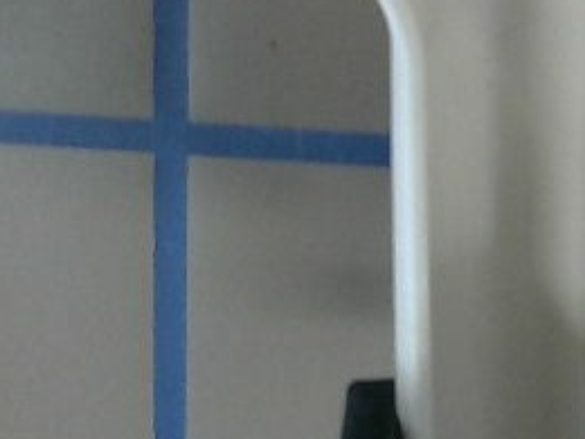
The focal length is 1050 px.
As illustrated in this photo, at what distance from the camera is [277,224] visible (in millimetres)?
303

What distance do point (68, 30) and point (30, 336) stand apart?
9.1cm

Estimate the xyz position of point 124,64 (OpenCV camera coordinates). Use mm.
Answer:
(-46, -43, 300)

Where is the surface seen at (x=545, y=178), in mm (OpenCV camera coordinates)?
(36, -6, 147)

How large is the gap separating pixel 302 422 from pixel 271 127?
0.289ft

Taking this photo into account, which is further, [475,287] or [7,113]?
[7,113]

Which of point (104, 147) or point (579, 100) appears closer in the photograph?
point (579, 100)

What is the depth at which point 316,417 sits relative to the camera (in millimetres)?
314

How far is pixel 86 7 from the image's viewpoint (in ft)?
0.980

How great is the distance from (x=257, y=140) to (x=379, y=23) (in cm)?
4.7

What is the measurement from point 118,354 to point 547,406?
0.193 meters

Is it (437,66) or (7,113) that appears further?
(7,113)

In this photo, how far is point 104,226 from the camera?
31.2 cm

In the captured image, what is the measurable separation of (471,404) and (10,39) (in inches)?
7.94

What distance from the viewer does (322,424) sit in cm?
31.4

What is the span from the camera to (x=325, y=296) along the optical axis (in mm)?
306

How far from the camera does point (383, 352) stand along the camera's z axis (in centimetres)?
30.7

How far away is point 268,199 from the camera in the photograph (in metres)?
0.302

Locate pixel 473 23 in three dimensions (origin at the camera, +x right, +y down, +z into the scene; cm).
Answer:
(2.6, -2.8, 14.8)

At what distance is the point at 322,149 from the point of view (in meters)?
0.296
